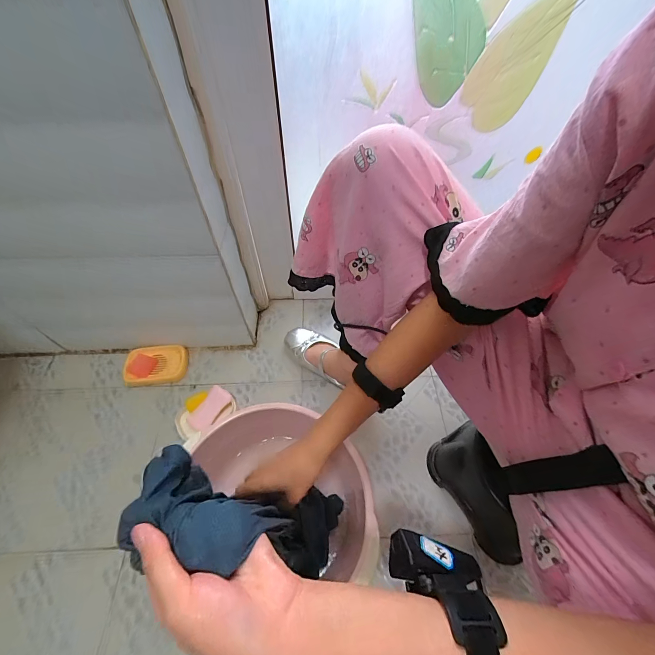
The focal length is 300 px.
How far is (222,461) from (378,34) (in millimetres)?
711

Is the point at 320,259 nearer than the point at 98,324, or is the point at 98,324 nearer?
the point at 320,259

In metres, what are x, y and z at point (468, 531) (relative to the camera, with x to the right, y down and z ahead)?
(0.244, 0.351, 0.524)

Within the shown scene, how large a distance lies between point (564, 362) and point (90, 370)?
35.13 inches

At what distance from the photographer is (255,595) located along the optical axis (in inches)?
7.57

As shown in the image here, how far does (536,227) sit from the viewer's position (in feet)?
0.765

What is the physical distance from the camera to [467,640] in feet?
0.618

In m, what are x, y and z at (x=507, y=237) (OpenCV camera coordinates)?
(0.151, -0.076, 0.254)

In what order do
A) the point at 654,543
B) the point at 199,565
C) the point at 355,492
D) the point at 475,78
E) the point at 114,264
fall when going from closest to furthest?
the point at 199,565 < the point at 654,543 < the point at 475,78 < the point at 114,264 < the point at 355,492

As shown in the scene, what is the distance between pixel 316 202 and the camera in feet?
1.312

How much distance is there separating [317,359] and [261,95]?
472 mm

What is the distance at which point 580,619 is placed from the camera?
21.0 cm

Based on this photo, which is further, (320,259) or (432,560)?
(320,259)

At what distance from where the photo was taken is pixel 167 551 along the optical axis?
19.4 centimetres

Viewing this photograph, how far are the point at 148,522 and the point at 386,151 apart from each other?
38.1 centimetres

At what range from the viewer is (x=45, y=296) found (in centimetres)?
56.4

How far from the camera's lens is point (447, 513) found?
528 mm

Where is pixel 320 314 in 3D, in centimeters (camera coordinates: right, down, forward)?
(-1.9, -3.5, 79.2)

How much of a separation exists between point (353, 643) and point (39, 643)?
1.941 feet

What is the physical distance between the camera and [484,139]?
49.0 centimetres

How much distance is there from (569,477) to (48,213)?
0.705 m

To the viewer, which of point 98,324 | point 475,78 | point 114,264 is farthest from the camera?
point 98,324

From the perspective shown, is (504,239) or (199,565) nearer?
(199,565)
